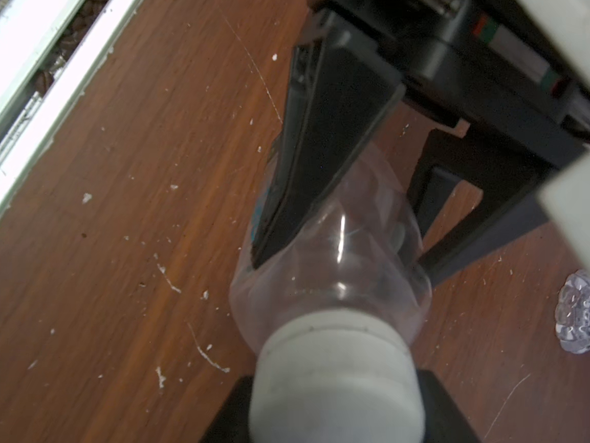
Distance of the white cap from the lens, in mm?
75 millimetres.
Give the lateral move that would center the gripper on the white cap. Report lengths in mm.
Right 3 millimetres.
